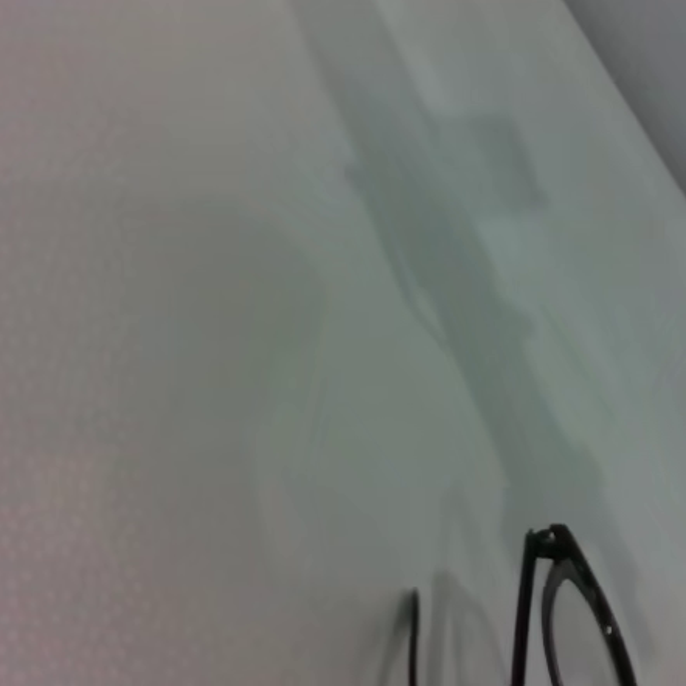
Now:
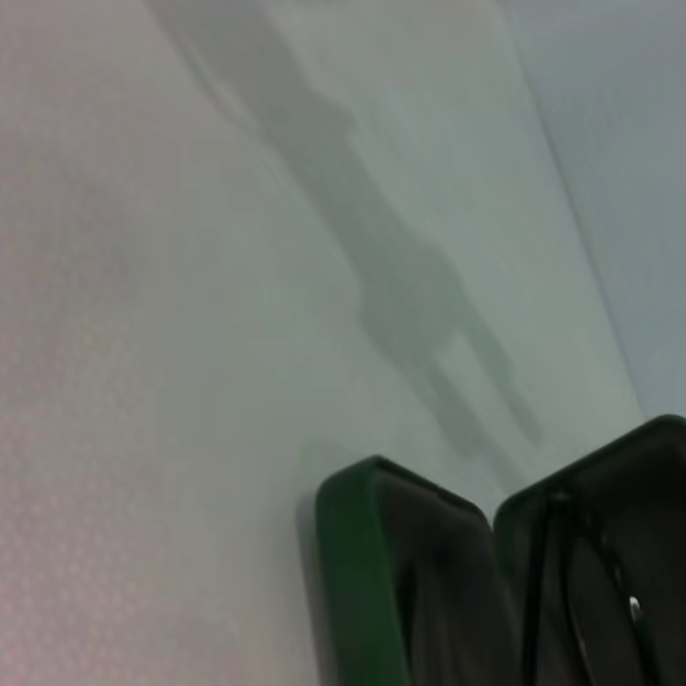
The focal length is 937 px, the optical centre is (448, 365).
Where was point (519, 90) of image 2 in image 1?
out of view
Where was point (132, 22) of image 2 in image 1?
[348, 256]
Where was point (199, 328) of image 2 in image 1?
[328, 563]
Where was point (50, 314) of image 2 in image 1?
[194, 540]
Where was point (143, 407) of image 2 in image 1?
[253, 645]
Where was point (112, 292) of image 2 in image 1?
[257, 521]
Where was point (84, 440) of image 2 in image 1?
[188, 675]
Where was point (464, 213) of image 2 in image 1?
[623, 455]
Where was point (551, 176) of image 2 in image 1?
out of view
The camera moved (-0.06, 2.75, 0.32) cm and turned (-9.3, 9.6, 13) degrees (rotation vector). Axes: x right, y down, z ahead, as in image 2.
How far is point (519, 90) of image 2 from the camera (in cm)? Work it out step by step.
Same point in image 1: out of view, so can't triangulate
Depth by eye ≈ 55.5 cm
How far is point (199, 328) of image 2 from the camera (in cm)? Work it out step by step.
Same point in image 1: (328, 563)
Lens distortion: small
Without the rotation = (328, 563) rotated by (9.3, -9.6, -13) degrees = (201, 453)
Disparity in y = 453 - 328 = 125 px
Pixels from centre = 453 - 365 = 88 px
Depth = (focal length · move down - pixels from centre · move ahead) / disparity = (937 · 2.75 - 88 · 0.32) / 125 = (2576.75 - 28.16) / 125 = 2548.59 / 125 = 20.4 cm
